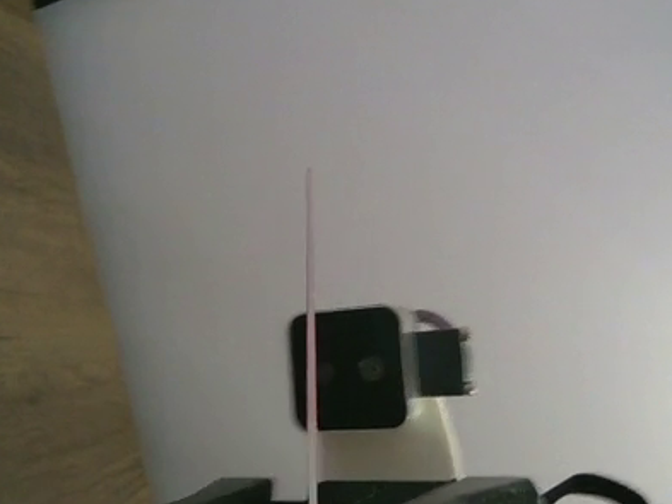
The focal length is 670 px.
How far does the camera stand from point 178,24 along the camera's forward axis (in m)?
0.81

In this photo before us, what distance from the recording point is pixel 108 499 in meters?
0.62

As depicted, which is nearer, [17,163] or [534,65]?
[17,163]

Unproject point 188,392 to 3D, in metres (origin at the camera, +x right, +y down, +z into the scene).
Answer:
(-0.170, 0.162, 0.758)

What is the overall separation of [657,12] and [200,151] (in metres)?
0.51

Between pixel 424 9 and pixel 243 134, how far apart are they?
0.24m

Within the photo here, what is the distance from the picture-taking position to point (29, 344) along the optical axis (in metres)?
0.58

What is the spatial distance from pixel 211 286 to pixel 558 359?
1.275ft

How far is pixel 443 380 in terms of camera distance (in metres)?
0.22

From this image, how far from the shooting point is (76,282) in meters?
0.69

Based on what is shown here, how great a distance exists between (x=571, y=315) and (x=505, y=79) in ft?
0.85

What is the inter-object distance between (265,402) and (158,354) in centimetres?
14.0

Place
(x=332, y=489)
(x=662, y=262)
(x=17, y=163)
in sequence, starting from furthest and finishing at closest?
(x=662, y=262) → (x=17, y=163) → (x=332, y=489)

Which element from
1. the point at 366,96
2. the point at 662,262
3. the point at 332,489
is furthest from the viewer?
the point at 366,96

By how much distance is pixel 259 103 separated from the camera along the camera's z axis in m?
0.78

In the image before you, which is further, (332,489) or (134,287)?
(134,287)

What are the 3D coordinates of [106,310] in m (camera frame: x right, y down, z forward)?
(-0.252, 0.064, 0.726)

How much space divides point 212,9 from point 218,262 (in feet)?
0.98

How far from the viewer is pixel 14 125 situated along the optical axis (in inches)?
26.16

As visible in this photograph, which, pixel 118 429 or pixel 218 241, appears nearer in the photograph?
pixel 118 429

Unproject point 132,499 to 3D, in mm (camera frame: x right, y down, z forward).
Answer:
(-208, 253, 656)

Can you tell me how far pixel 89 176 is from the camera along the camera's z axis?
31.85 inches

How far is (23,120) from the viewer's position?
681 millimetres
